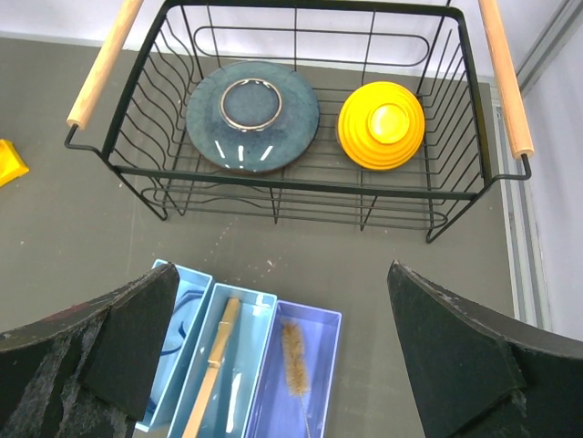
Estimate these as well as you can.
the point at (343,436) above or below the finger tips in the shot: Below.
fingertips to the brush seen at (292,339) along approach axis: 84 mm.
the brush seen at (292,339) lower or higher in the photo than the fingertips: Lower.
